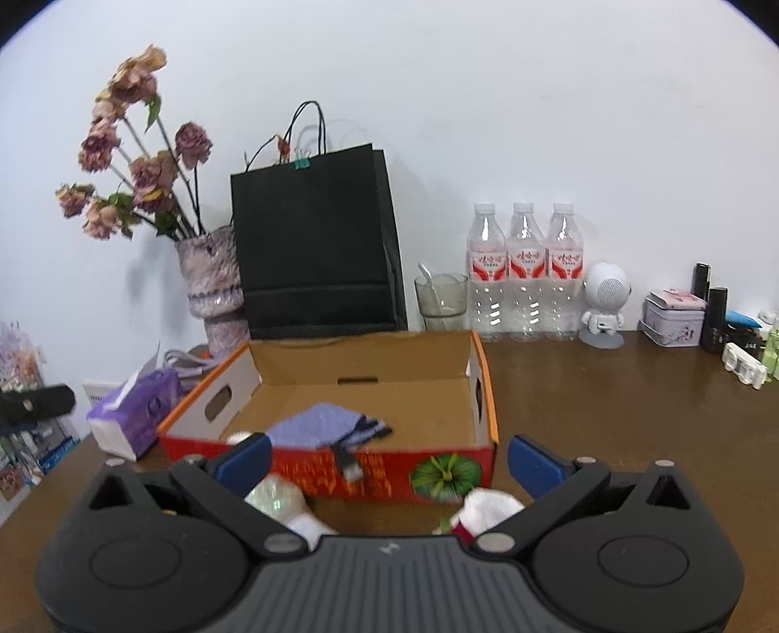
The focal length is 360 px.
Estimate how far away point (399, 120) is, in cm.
49.8
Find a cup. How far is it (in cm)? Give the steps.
Location: (442, 302)
Edge pixels: (417, 303), (466, 301)
Apparent size = √((466 - 417)² + (303 - 301)²) = 49 px
True size ≈ 7.6 cm
Depth = focal length · true size / apparent size = 360 · 7.6 / 49 = 55.8 cm
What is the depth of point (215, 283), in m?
0.562
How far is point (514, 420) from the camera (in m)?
0.390
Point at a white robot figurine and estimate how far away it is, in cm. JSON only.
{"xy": [607, 287], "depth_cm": 48.3}
